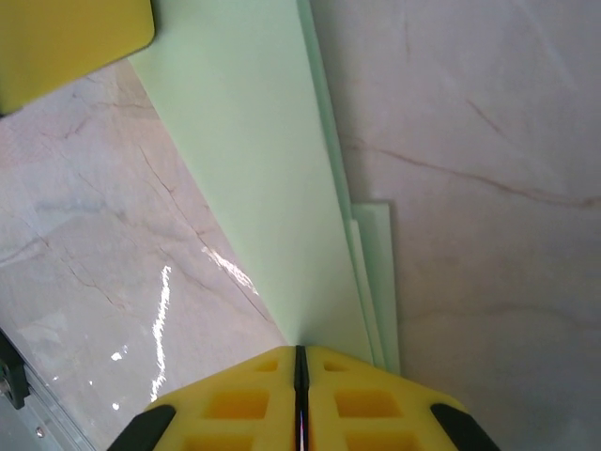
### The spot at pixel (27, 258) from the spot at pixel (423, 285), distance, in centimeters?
21.3 cm or so.

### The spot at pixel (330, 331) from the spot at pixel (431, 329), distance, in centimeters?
2.2 cm or so.

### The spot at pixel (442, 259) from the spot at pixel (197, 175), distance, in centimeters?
6.3 cm or so.

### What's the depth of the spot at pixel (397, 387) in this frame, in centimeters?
Around 6.8 cm.

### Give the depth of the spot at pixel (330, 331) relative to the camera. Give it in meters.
I'd estimate 0.083 m.

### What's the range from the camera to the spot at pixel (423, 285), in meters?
Roughly 0.070 m.

